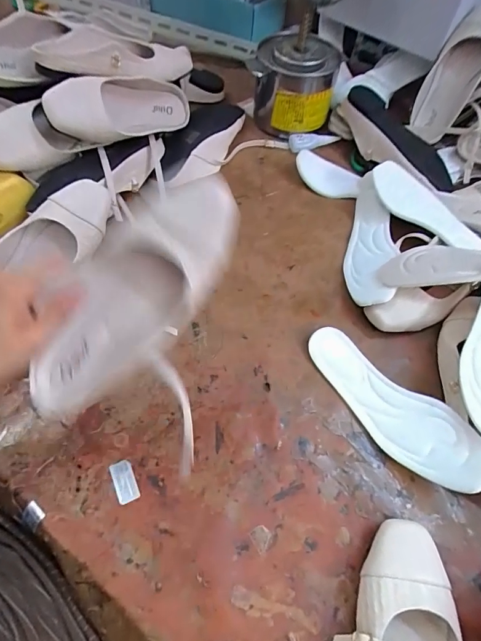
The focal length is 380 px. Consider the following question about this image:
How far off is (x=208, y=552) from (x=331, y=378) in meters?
0.222

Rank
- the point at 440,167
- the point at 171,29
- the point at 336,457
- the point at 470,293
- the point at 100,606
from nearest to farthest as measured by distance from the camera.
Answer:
the point at 100,606 < the point at 336,457 < the point at 470,293 < the point at 440,167 < the point at 171,29

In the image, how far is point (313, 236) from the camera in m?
0.550

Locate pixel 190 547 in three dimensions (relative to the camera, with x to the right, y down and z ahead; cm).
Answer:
(-4.7, 21.2, 35.7)

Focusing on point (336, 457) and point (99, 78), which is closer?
point (336, 457)

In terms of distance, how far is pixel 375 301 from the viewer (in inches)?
18.02

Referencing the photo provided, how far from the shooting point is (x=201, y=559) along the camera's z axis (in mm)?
352

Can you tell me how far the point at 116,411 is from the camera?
417mm

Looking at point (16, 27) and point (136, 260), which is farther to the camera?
point (16, 27)

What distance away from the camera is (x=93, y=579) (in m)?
0.338

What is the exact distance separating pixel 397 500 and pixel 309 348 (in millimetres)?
183

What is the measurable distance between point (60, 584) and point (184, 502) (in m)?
0.141

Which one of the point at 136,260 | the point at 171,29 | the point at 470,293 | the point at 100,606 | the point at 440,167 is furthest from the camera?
the point at 171,29

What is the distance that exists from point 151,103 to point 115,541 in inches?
22.87

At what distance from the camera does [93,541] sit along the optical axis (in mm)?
352

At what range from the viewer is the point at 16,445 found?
0.396 metres

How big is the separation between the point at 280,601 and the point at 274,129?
65.3cm

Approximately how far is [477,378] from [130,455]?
366 millimetres

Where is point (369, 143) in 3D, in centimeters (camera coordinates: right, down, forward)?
(21.0, -28.7, 61.7)

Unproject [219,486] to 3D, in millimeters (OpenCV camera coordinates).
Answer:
(-21, 168, 384)

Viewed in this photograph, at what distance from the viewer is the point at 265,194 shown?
0.604 m

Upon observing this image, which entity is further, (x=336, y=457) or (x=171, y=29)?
(x=171, y=29)

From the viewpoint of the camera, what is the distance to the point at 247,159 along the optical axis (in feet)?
2.103
